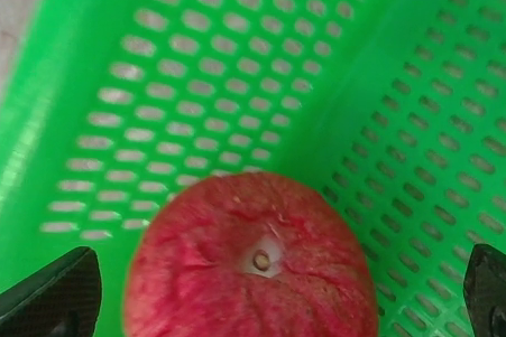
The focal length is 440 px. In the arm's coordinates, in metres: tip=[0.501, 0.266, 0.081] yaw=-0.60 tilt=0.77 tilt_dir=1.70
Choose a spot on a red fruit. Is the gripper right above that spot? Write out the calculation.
Red fruit: pixel (251, 277)
Spot straight below the gripper: (326, 250)
Gap right in the image ≈ -0.012 m
Gap up in the image ≈ -0.005 m
Image right, in the arm's axes = (cos(yaw), sin(yaw)) = (cos(-0.60), sin(-0.60)) = (0.825, -0.565)
Image up, in the arm's axes = (-sin(yaw), cos(yaw)) = (0.565, 0.825)
Move = gap right × image right + gap up × image up = -0.012 × (0.825, -0.565) + (-0.005) × (0.565, 0.825) = (-0.013, 0.003) m
Goal = tip + move = (0.501, 0.266) + (-0.013, 0.003) = (0.488, 0.269) m
Length of the move = √((-0.013)² + 0.003²) = 0.013 m
Lined up (within 0.02 m)? 0.013 < 0.02, so yes
